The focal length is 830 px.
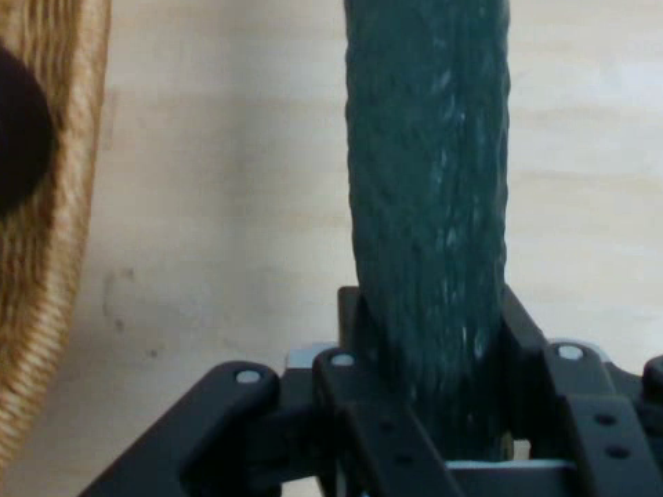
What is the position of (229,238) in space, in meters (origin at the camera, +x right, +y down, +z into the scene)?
(-0.038, -0.004, 0.307)

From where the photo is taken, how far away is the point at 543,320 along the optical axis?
0.311 meters

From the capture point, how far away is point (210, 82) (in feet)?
1.043

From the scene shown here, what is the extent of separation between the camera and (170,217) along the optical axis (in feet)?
1.007

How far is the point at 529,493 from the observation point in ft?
0.373

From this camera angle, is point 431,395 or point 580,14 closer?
point 431,395

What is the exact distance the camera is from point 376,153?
0.164 meters

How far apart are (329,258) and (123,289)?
76 mm

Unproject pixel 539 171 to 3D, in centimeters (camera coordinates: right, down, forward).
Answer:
(7.9, -2.9, 32.3)

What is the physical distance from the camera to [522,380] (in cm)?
15.7

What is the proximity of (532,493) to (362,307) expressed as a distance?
0.070 metres

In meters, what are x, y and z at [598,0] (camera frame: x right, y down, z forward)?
(0.105, -0.098, 0.338)

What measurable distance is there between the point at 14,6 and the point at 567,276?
22.8 cm

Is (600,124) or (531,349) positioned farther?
(600,124)

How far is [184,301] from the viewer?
0.990ft

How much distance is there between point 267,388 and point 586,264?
20.4 centimetres

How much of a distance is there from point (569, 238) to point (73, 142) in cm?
18.5

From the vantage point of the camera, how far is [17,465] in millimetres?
287

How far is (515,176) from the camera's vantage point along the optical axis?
32.2cm

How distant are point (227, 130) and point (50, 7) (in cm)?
7.8

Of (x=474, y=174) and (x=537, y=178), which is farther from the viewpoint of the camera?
(x=537, y=178)
